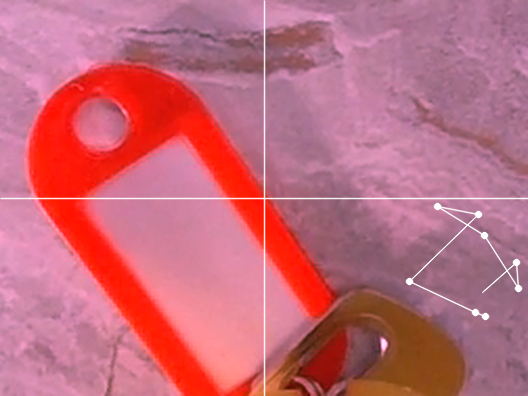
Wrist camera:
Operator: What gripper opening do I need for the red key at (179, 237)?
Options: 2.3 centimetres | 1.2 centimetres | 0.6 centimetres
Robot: 2.3 centimetres
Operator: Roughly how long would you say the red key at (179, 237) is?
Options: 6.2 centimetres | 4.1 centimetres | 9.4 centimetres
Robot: 4.1 centimetres
